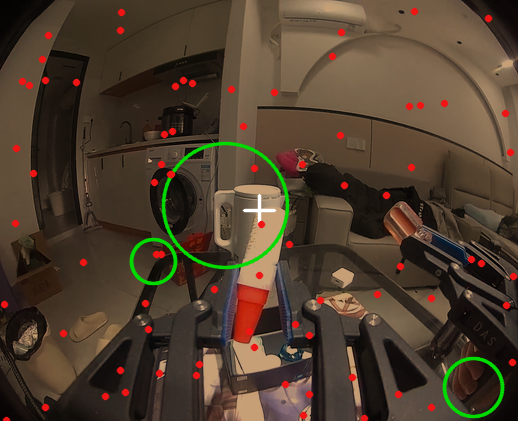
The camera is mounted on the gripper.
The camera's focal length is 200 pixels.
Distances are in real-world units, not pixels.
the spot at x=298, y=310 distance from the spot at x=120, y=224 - 87in
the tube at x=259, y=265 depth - 4in
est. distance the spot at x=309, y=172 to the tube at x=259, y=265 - 46in
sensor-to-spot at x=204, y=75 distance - 62in
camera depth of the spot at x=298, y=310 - 3in
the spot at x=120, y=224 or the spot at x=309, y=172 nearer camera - The spot at x=309, y=172
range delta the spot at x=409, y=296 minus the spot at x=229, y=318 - 12in
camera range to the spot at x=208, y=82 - 65in
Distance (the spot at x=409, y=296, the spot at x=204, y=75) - 87in
